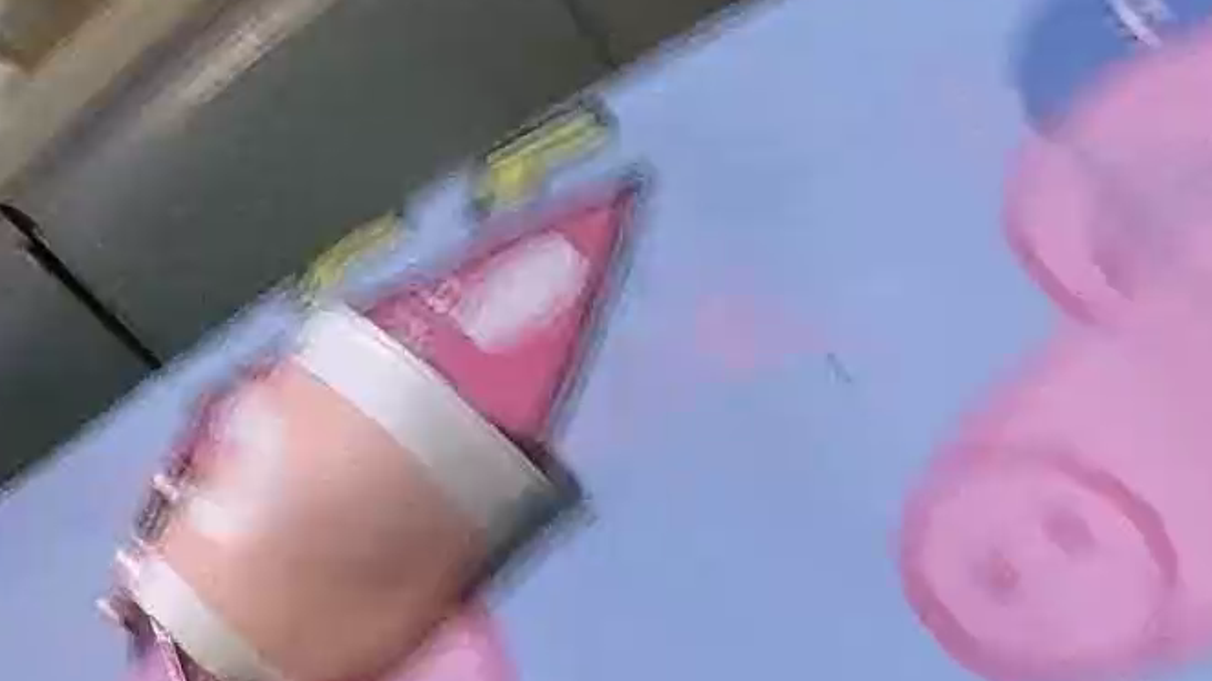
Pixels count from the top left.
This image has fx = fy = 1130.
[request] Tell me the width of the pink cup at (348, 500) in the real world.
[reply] 8.3 cm
